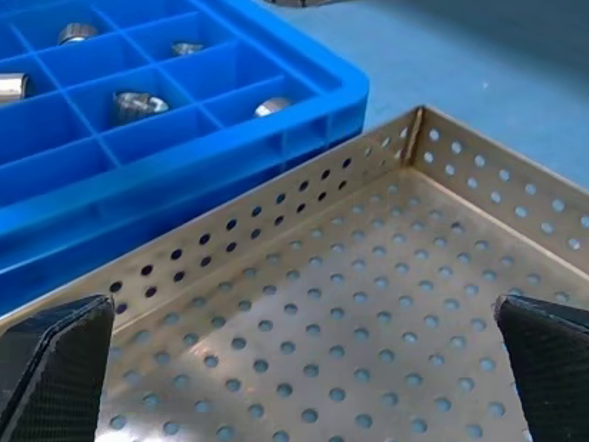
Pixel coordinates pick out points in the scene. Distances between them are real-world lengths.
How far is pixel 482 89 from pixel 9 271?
1.076 ft

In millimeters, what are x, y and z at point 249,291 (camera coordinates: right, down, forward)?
(-20, 32, 253)

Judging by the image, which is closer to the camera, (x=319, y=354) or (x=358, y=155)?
(x=319, y=354)

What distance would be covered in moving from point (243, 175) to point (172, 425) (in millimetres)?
109

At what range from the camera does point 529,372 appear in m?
0.094

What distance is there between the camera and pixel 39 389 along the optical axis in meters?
0.065

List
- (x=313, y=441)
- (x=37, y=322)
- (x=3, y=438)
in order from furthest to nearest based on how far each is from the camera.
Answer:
(x=313, y=441), (x=37, y=322), (x=3, y=438)

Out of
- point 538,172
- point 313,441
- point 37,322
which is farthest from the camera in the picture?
point 538,172

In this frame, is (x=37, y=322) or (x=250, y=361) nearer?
(x=37, y=322)

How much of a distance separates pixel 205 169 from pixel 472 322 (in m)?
0.135

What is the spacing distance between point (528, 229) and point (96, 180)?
211 mm

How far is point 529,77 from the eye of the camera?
41.6 cm

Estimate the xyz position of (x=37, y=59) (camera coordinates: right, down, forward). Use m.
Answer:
(-0.147, -0.093, 0.315)

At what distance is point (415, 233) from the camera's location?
0.955 ft

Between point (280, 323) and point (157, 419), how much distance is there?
0.067 m

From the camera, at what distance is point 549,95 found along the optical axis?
0.399 meters

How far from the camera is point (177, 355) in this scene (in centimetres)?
22.5

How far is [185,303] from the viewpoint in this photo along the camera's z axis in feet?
0.797

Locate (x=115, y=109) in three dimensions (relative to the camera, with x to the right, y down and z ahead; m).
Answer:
(-0.098, -0.061, 0.305)

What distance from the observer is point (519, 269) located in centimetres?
27.8

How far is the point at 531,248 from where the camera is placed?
0.951 ft

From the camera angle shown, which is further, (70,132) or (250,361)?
(70,132)

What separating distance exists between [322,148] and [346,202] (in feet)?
0.129
